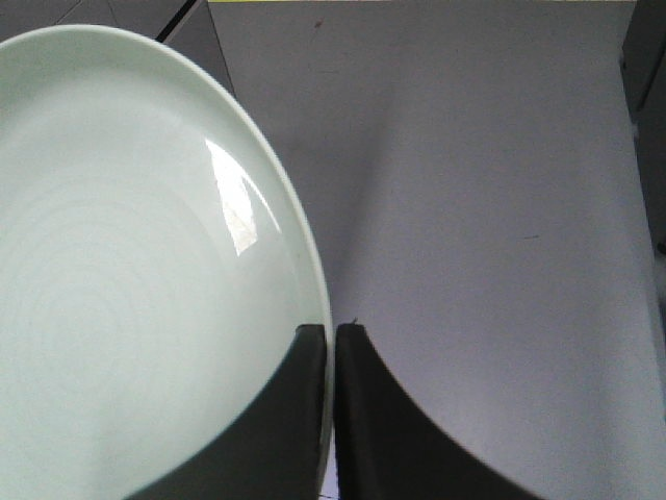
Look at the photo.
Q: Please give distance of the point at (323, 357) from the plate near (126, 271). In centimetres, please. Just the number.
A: 10.4
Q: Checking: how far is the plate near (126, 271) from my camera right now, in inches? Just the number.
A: 6.9
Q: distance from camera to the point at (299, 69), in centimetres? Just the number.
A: 204.3
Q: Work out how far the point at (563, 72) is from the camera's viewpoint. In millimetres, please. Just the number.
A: 1768
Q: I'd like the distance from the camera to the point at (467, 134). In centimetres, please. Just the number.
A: 160.6
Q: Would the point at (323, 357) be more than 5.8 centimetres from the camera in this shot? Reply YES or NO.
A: YES
